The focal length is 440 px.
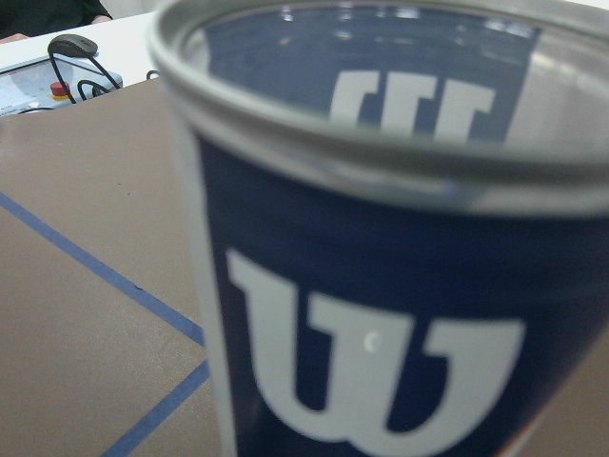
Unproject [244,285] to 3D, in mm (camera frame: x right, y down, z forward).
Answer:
(-16, 14, 117)

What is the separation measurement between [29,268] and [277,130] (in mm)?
285

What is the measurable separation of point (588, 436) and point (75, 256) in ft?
1.147

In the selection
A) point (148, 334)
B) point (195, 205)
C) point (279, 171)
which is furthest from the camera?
point (195, 205)

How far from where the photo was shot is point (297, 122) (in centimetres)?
11.4

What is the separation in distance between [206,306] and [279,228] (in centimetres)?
19.9

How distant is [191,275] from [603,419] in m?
0.270

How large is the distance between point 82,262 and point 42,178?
0.136m

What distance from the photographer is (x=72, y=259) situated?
1.074 ft

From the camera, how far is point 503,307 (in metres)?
0.113

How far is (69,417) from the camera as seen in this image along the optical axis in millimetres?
233

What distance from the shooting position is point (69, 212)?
371 mm

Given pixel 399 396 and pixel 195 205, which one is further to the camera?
pixel 195 205

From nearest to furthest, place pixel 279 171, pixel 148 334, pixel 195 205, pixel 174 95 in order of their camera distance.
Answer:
pixel 279 171
pixel 174 95
pixel 148 334
pixel 195 205

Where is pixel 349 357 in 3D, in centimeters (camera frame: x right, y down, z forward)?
(1.1, 3.1, 10.8)

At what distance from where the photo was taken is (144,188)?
40.2 centimetres

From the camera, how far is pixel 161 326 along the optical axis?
0.283 meters

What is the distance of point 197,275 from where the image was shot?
1.034 feet

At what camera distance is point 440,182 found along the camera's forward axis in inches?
4.14

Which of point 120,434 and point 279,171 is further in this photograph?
point 120,434

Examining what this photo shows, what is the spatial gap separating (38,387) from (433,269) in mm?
243

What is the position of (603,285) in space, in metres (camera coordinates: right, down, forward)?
(0.088, 0.016, 0.129)

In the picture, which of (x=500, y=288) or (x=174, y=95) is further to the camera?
(x=174, y=95)
